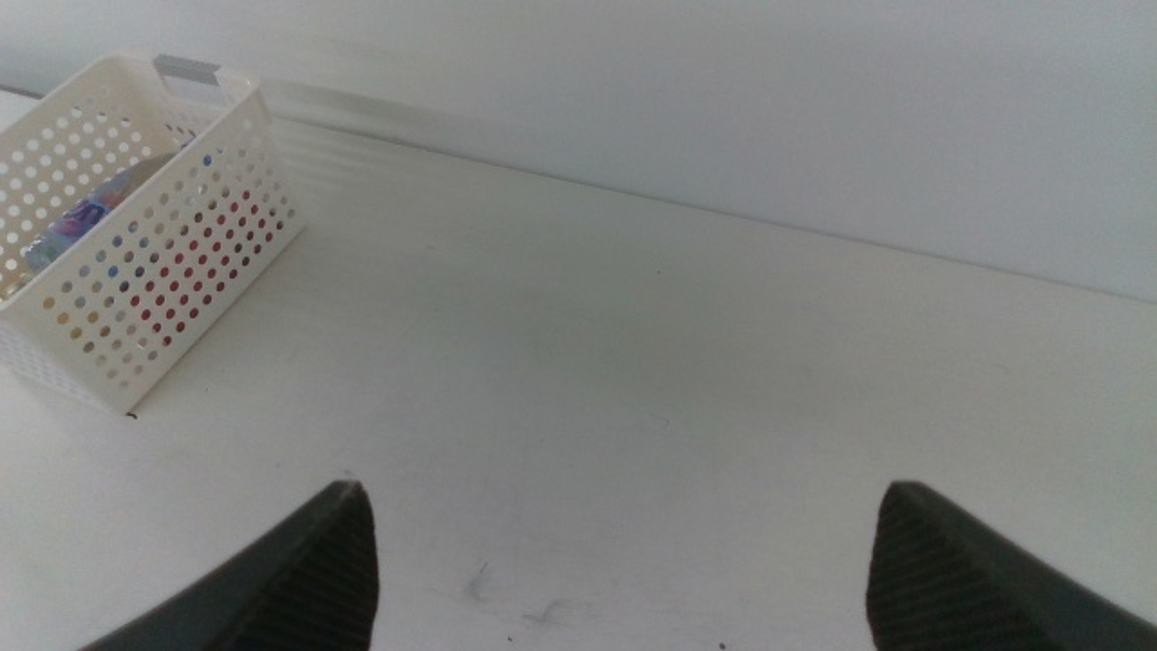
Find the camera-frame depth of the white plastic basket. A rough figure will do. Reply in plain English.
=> Roughly 58 centimetres from the viewpoint.
